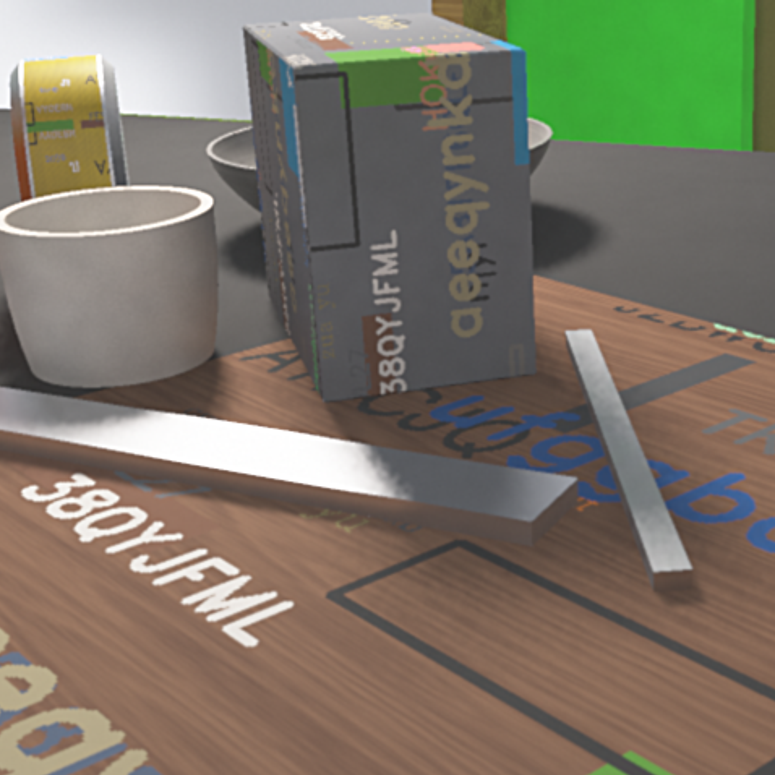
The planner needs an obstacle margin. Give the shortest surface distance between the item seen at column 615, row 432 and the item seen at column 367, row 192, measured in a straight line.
1cm
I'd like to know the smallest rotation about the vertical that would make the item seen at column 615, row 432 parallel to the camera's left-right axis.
90 deg
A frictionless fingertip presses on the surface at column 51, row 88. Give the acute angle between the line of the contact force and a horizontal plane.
57 deg
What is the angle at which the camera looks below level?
20 deg
